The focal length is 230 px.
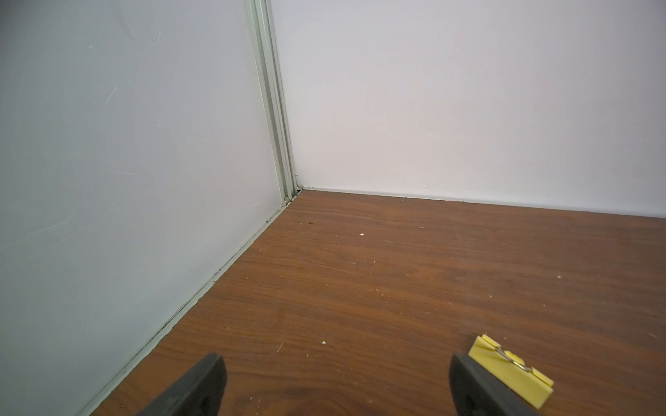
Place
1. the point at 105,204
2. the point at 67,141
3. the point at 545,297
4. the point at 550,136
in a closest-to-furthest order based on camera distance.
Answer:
the point at 67,141, the point at 105,204, the point at 545,297, the point at 550,136

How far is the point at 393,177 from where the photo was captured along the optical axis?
474mm

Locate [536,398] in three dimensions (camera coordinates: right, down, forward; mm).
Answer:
(151, 121, 172)

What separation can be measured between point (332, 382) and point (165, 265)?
234 millimetres

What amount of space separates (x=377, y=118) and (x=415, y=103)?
6.7cm

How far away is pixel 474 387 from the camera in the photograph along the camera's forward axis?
0.242 feet

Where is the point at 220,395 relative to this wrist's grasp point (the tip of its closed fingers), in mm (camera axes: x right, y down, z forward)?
(-43, 11, -6)

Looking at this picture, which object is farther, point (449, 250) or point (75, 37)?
point (449, 250)

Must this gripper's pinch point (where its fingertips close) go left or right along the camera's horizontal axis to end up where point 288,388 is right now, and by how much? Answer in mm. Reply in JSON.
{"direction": "left", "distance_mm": 39}

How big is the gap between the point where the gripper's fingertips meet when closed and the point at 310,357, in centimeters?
14.3

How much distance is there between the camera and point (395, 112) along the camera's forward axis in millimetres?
417

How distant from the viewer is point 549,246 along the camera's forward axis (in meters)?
0.319

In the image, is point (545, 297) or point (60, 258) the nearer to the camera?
point (60, 258)

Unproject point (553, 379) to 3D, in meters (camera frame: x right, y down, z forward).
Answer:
(0.181, 0.119, 0.190)

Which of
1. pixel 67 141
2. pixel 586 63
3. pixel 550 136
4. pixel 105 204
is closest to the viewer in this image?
pixel 67 141

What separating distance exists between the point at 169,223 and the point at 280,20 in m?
0.372

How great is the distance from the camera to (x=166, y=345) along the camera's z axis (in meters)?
0.243

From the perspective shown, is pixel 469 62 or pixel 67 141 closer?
pixel 67 141

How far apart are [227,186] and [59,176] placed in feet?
0.611

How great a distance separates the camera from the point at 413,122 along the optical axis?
41.6 centimetres

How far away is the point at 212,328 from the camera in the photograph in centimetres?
25.4

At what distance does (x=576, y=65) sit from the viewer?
0.320 meters

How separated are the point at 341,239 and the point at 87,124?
299mm

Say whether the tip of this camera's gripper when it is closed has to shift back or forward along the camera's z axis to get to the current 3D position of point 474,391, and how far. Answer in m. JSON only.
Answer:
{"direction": "back", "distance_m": 0.022}

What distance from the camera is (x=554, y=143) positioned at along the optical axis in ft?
1.202

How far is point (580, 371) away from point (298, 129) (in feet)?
1.660

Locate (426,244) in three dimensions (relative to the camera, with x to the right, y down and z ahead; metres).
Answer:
(0.136, 0.028, 0.339)
